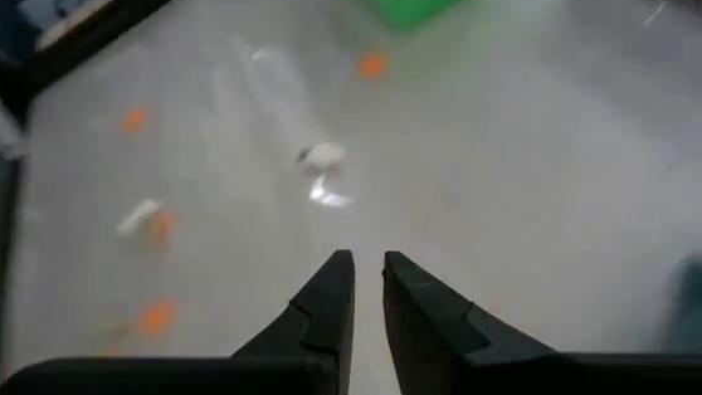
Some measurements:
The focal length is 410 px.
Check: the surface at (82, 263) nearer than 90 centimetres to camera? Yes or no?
yes
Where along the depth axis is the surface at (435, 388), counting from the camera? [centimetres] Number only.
7.0
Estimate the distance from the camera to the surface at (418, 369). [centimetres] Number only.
7.8
